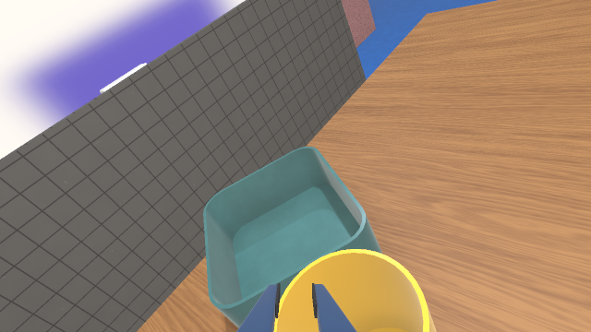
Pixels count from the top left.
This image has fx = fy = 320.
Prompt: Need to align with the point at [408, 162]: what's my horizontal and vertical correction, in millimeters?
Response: right 148 mm and up 40 mm

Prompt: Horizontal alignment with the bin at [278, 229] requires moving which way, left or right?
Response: left

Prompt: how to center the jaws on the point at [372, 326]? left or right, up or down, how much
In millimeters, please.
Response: right 66 mm and down 89 mm

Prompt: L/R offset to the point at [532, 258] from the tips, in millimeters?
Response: right 200 mm

